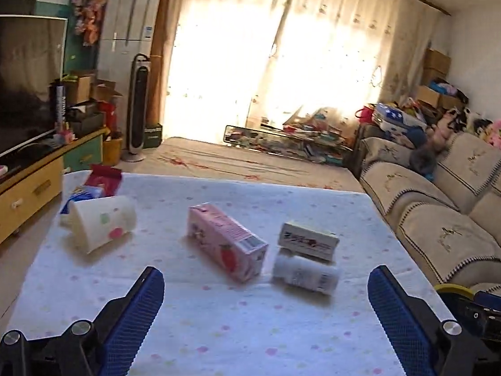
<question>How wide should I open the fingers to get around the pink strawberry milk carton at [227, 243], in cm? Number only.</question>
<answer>6.0</answer>
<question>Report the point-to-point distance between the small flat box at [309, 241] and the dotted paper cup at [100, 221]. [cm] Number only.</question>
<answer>26.2</answer>
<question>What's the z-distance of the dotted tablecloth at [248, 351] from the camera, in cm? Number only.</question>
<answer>24.6</answer>
